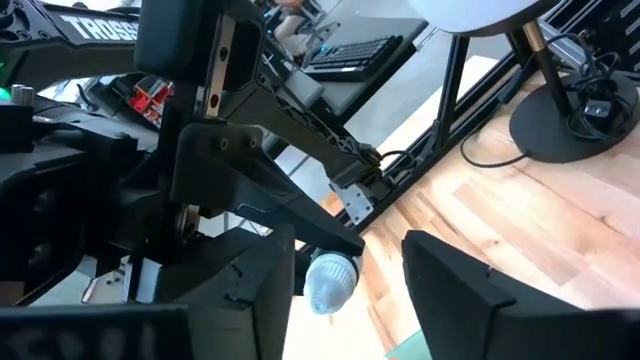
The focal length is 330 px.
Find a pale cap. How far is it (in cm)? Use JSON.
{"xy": [330, 283], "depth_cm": 10.9}
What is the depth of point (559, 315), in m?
0.05
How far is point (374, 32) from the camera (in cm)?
183.2
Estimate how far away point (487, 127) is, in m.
0.58
